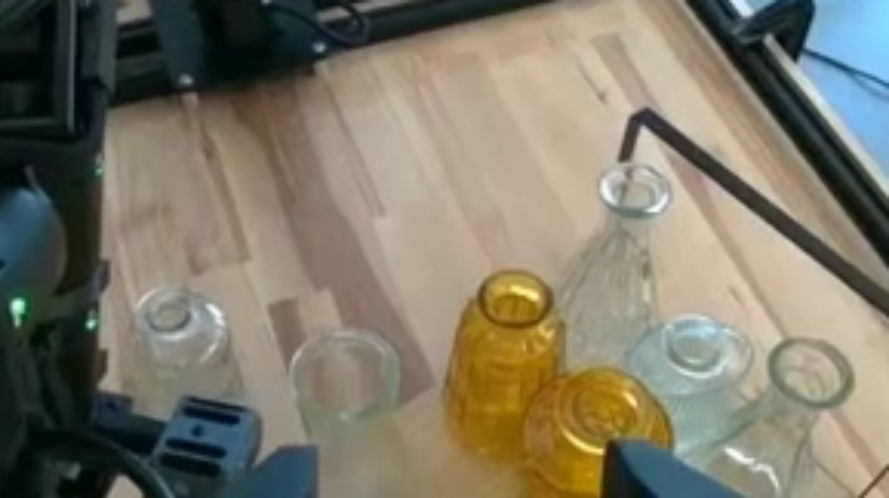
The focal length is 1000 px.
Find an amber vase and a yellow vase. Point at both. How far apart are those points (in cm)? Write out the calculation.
Amber vase: at (506, 364), depth ~ 49.3 cm
Yellow vase: at (592, 407), depth ~ 46.7 cm
Difference across the image ~ 4.1 cm
Depth difference = 49.3 - 46.7 = 2.6 cm
Distance = sqrt(difference across the image**2 + depth difference**2) = sqrt(4.1**2 + 2.6**2) = 4.9 cm
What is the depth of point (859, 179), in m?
0.702
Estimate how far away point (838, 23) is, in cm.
209.3
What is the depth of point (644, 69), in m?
0.788
